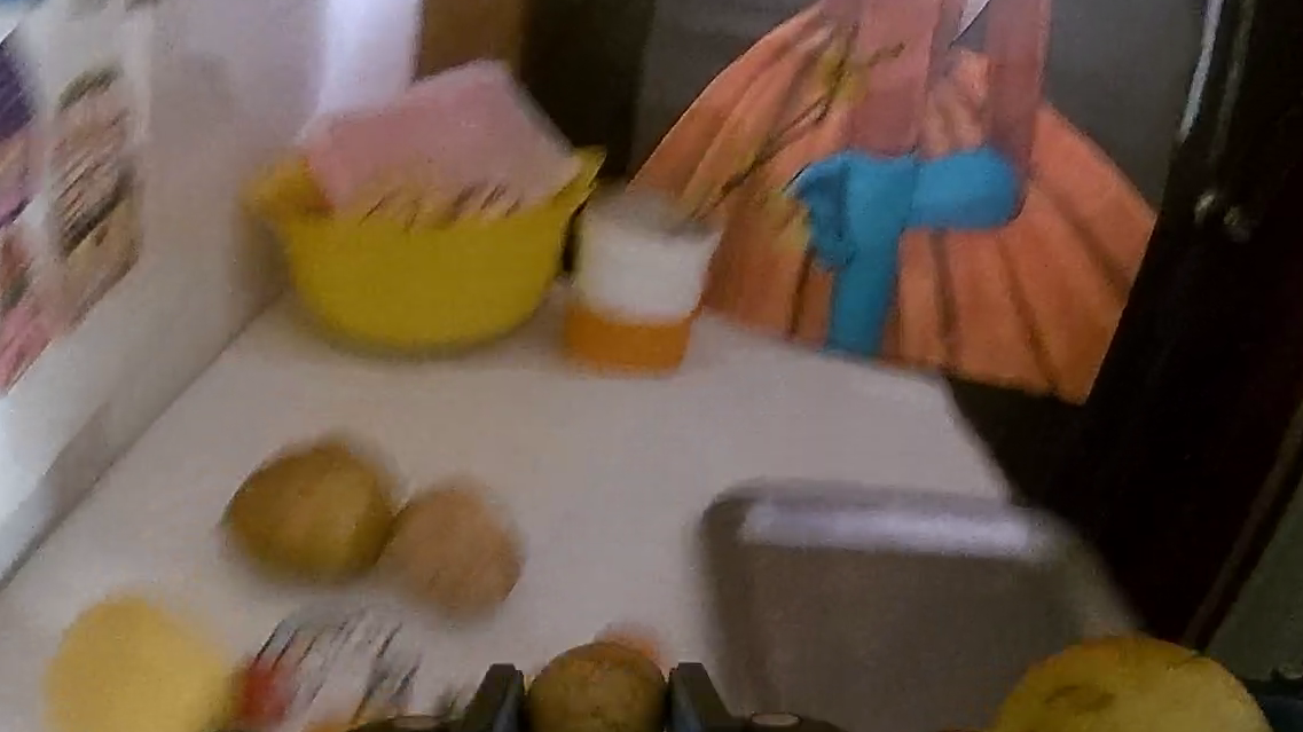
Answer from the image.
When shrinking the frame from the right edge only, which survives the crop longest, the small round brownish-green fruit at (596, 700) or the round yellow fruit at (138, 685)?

the round yellow fruit

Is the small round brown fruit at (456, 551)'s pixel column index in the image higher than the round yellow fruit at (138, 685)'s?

yes

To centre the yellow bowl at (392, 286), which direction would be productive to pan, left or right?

left

